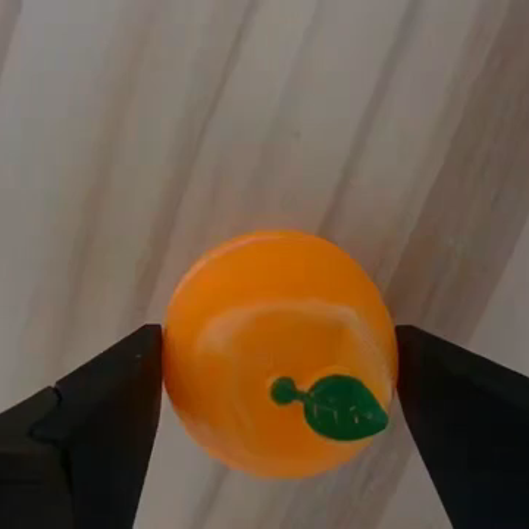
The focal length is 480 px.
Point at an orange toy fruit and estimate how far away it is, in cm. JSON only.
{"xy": [275, 353], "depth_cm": 8.3}
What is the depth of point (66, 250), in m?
0.125
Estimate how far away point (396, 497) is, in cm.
13.6
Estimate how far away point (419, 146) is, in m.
0.120
